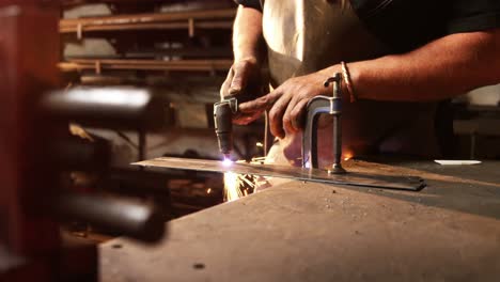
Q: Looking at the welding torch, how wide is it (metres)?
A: Around 0.03 metres, I'd say.
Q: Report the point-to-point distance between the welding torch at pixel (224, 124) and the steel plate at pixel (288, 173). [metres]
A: approx 0.23 metres
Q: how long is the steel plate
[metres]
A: 0.48 metres end to end.
